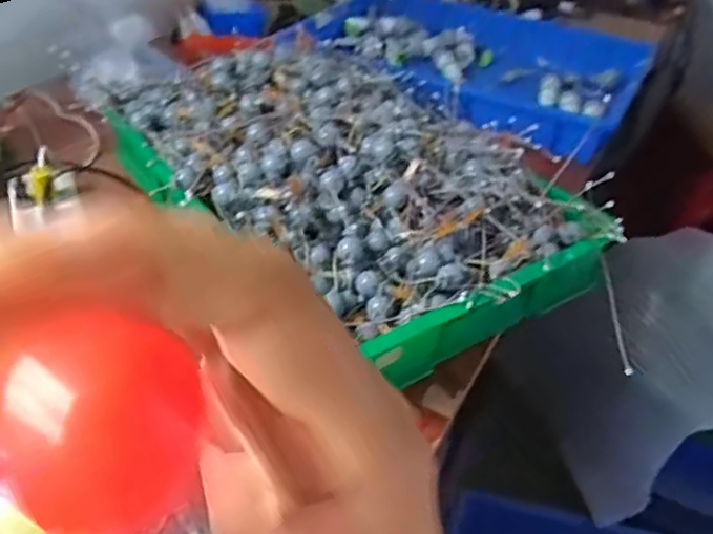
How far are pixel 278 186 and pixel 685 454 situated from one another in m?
0.813

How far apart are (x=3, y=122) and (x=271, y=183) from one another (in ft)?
1.941

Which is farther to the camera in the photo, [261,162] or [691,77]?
[691,77]

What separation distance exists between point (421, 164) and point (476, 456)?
0.968 m

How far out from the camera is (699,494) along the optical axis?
1.072m

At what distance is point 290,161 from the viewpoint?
71.0 centimetres

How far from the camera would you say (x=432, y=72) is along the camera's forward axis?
1.388 metres

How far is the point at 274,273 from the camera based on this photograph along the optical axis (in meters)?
0.098

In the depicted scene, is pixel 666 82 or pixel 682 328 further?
pixel 666 82

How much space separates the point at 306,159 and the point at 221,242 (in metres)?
0.624

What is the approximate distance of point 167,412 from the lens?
10.6 cm

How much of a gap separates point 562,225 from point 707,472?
605 mm

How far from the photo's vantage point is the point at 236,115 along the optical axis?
2.693 feet

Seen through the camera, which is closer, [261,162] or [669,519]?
[261,162]

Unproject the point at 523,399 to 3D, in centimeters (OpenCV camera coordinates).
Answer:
(35.7, 28.3, 139.4)

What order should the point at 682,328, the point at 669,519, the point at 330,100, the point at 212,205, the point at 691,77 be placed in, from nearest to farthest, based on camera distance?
the point at 212,205 → the point at 330,100 → the point at 669,519 → the point at 682,328 → the point at 691,77

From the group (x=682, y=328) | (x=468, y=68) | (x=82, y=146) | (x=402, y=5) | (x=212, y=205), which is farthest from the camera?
(x=402, y=5)

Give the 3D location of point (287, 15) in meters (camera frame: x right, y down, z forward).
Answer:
(-0.159, -0.578, 1.476)

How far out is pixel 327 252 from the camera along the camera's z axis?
65.7 centimetres

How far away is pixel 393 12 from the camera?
5.162 feet

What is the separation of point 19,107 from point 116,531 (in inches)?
43.91

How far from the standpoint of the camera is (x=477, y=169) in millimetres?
744

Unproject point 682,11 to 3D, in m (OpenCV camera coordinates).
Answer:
(1.233, -0.971, 2.491)
